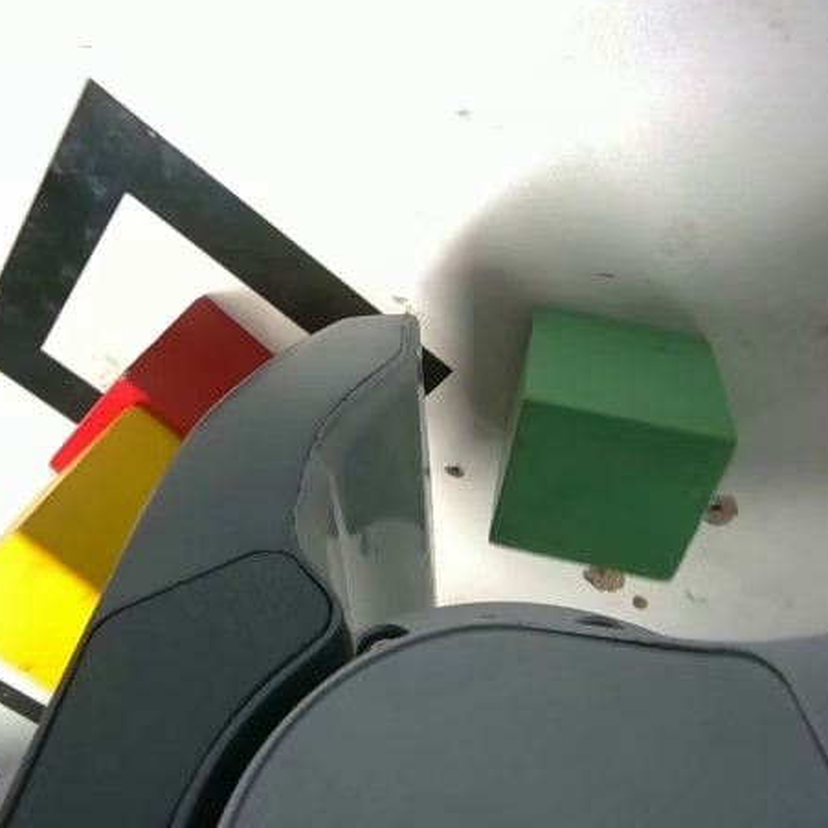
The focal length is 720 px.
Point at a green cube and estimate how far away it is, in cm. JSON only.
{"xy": [612, 439], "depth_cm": 13.5}
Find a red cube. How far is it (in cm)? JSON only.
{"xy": [180, 373], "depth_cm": 16.3}
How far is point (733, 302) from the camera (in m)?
0.157
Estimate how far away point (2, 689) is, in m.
0.320
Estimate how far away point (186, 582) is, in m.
0.073
